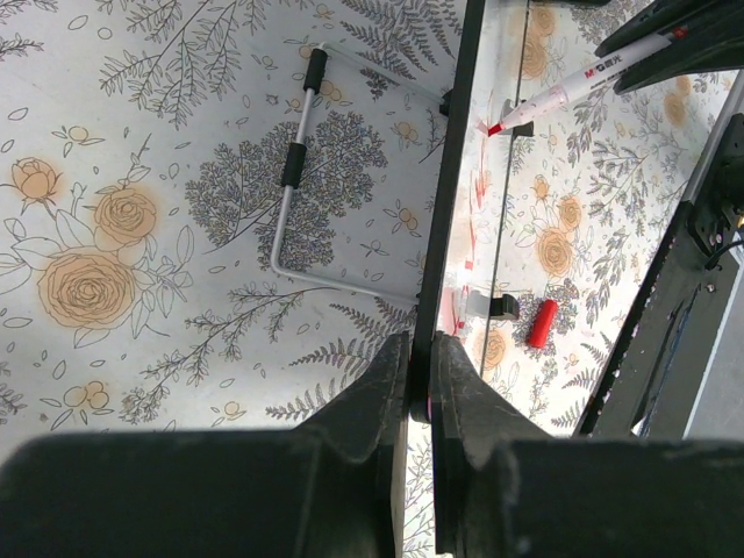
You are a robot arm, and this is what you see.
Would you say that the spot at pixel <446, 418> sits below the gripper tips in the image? Yes
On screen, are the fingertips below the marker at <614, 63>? Yes
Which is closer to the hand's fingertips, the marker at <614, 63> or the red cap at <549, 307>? The marker
